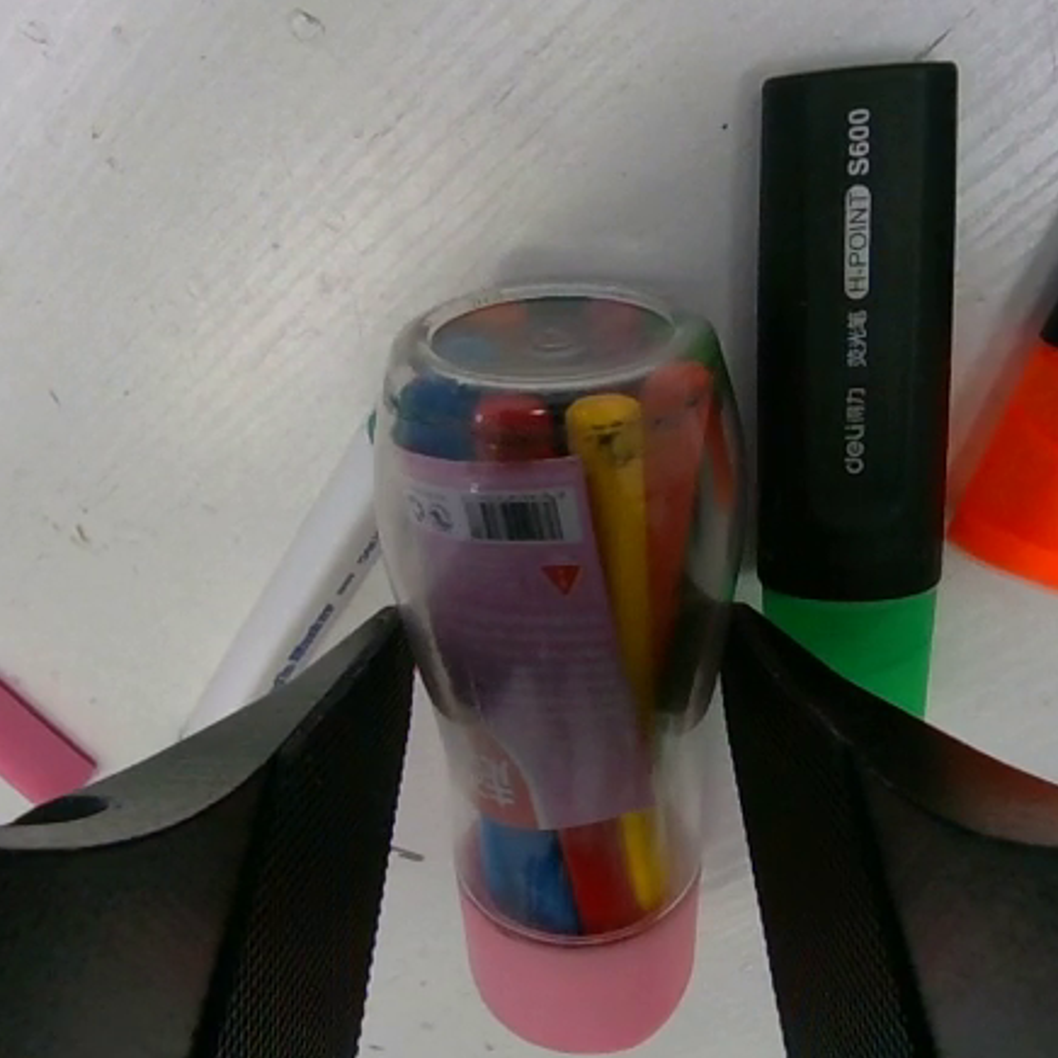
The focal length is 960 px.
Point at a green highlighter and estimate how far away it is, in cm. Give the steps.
Location: (857, 205)
Opposite edges: (760, 383), (947, 388)
Apparent span = √((947 − 760)² + (388 − 383)²) = 187 px
Physical span ≈ 2.5 cm
Distance = focal length × physical span ÷ apparent span = 960 × 2.5 ÷ 187 = 12.8 cm
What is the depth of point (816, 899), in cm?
9.5
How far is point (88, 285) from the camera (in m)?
0.153
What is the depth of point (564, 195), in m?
0.137
